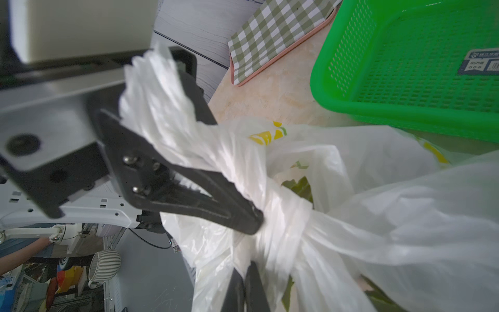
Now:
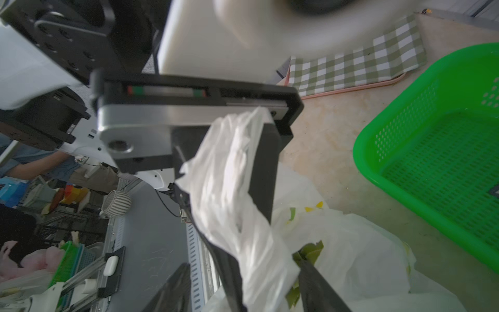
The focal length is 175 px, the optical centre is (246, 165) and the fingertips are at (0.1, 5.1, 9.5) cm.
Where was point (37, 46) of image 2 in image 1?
out of view
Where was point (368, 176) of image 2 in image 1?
[336, 107]
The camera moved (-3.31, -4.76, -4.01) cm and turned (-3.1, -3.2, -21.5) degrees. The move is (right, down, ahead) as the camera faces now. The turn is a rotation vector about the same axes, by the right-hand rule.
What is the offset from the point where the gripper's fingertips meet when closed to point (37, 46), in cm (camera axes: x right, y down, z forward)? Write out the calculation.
Same point in image 1: out of view, so can't triangulate
Depth: about 13.8 cm
Right of the camera: about -16.4 cm
Down from the camera: about -8.8 cm
Offset = (right, down, depth) - fingertips = (-16.4, -8.8, 13.8) - (0.1, 5.1, 9.5) = (-16.5, -13.9, 4.3) cm
Is that point where the fingertips would close? no
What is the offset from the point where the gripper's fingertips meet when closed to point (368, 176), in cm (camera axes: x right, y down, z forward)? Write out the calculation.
Same point in image 1: (336, 107)
Lens distortion: small, but non-square pixels can throw off triangulation
Depth: about 26.5 cm
Right of the camera: about 18.7 cm
Down from the camera: about 1.5 cm
Offset = (right, down, depth) - fingertips = (18.7, 1.5, 26.5) - (0.1, 5.1, 9.5) = (18.6, -3.6, 17.0) cm
Is that point where the fingertips would close? no
